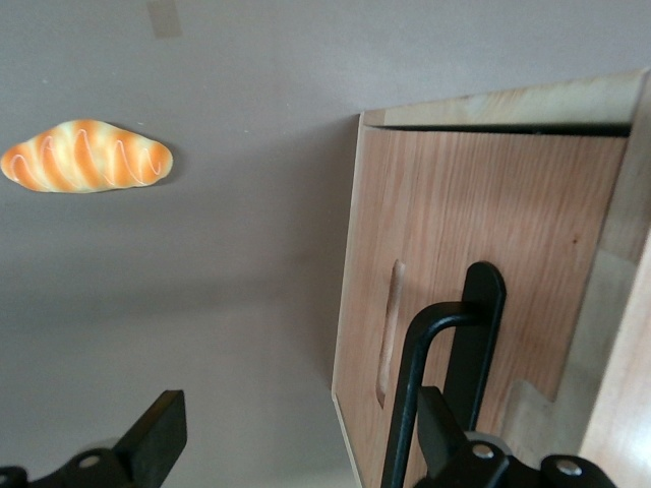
How does the arm need to move the fingertips, in the gripper frame, to reach the black bar handle at (452, 377)? Roughly is fine. -> Using the gripper's own axes, the move from the fingertips to the black bar handle at (452, 377) is 76 millimeters to the right, 20 millimeters down and 36 millimeters forward.
